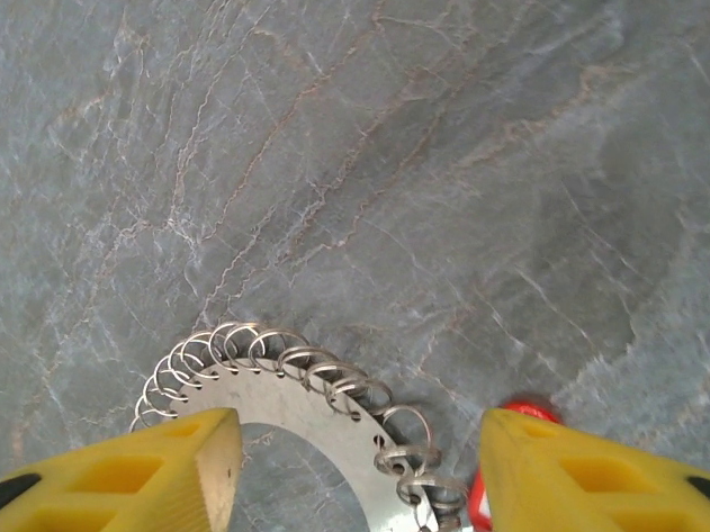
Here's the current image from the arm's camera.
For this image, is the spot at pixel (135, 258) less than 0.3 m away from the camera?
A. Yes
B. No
A.
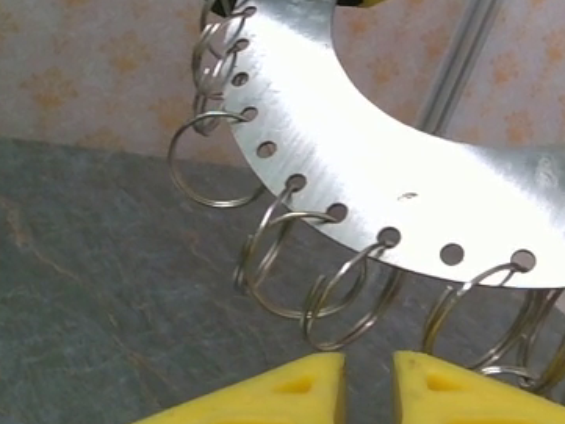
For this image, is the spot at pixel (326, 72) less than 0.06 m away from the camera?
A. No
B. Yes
A.
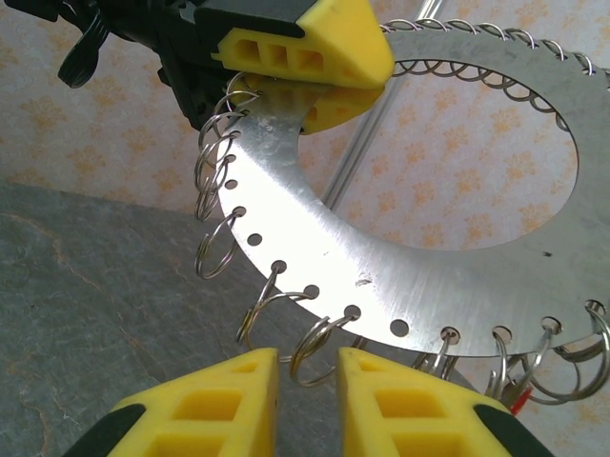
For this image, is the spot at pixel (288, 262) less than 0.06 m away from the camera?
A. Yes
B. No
B.
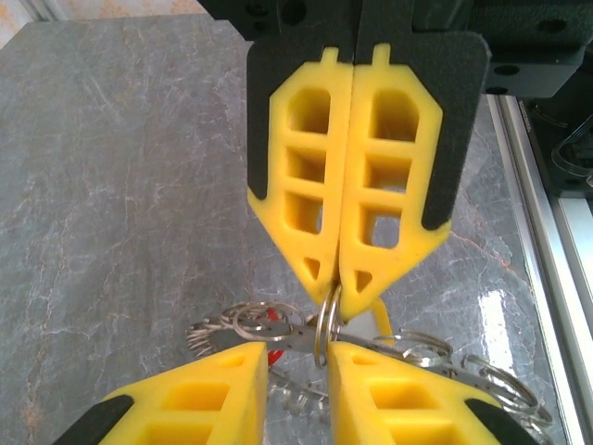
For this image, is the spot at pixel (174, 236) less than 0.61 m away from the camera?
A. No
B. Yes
B.
